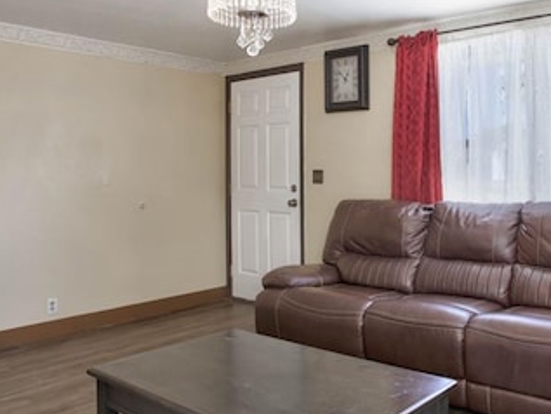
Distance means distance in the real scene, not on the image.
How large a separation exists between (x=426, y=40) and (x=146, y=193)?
276cm

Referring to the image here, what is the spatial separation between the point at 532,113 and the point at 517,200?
0.58 m

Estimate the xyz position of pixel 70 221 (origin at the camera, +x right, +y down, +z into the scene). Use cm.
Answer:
(-155, 11, 458)

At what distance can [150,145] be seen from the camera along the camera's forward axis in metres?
4.99

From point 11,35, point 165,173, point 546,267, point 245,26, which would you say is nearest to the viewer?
point 245,26

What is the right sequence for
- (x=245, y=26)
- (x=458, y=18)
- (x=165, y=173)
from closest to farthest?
(x=245, y=26) < (x=458, y=18) < (x=165, y=173)

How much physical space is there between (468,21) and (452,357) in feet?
7.54

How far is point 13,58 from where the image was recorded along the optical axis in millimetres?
4287

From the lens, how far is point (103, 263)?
4.75 meters

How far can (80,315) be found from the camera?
463 centimetres

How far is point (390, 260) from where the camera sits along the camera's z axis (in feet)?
11.7

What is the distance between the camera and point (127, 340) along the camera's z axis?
4282mm

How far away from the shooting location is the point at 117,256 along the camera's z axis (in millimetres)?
4820

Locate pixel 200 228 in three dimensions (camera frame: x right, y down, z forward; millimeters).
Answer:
(-671, 203, 5346)

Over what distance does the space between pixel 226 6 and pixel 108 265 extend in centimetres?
314

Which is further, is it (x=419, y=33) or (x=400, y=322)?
(x=419, y=33)

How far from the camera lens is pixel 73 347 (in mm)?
4228

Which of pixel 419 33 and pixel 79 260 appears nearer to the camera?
pixel 419 33

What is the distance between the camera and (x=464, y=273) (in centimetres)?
316

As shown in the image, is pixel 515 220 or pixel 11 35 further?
pixel 11 35

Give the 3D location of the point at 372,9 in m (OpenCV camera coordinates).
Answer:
(0.66, -1.33, 3.49)

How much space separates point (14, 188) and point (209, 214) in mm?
1659

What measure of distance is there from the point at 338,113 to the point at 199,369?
2.70 metres
